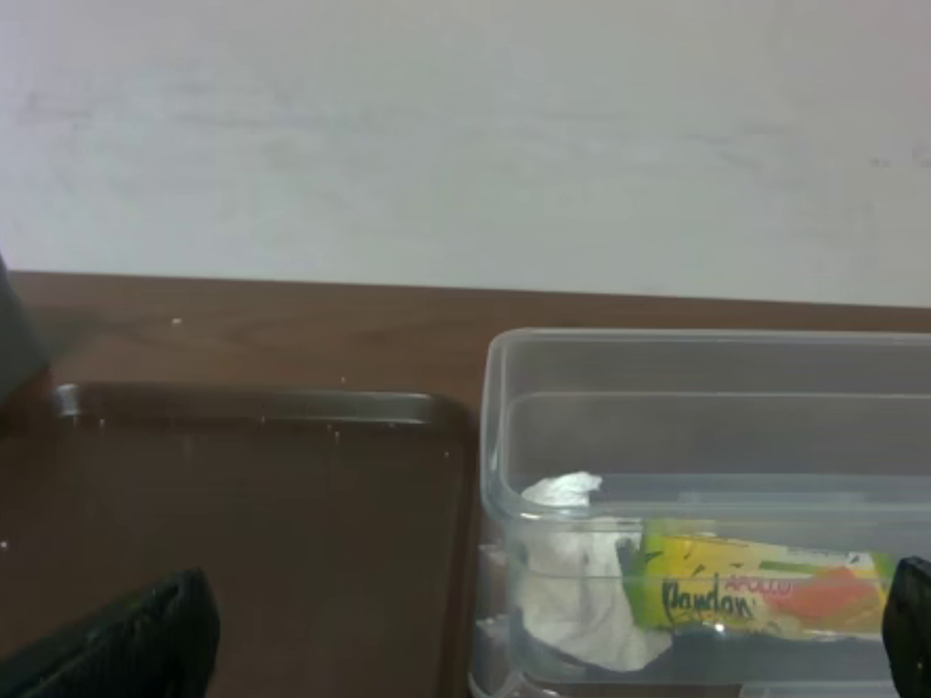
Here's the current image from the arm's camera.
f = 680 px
Q: Do I correct left or right to get aligned with the small yellow-green printed snack wrapper? Tell me briefly.
A: The small yellow-green printed snack wrapper? right.
Q: Am I to the right of the white napkin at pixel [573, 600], meaning I should slide left? Yes or no?
A: no
Q: Project the fingertip-to-white napkin vector onto the approach axis: how long is it, in cm? Tell me briefly.
A: Something like 14.1 centimeters.
